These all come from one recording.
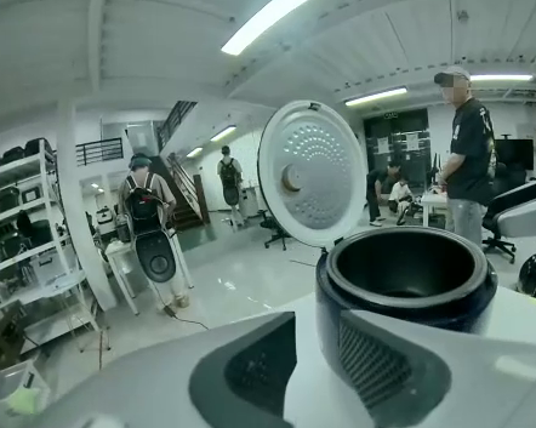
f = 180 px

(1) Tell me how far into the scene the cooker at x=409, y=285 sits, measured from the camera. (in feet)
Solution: Around 0.9 feet.
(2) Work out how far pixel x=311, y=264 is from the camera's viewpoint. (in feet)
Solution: I'd estimate 7.2 feet.
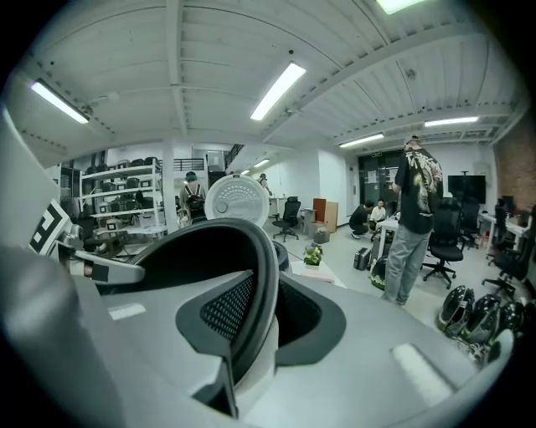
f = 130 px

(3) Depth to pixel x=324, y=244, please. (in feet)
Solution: That's 8.5 feet.
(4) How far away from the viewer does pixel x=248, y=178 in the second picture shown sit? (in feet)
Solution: It's 1.7 feet away.
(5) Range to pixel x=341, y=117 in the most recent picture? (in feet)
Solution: Approximately 7.3 feet.
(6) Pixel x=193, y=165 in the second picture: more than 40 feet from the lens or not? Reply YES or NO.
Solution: NO
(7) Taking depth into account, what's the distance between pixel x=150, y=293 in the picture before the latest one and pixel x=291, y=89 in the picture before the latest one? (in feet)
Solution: Just about 13.4 feet.
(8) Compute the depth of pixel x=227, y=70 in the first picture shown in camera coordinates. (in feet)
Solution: Depth: 8.0 feet.
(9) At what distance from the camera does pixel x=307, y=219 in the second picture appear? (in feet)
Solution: 10.8 feet, roughly.
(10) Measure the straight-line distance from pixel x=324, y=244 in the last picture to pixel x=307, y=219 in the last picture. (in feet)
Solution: Somewhere around 3.0 feet.
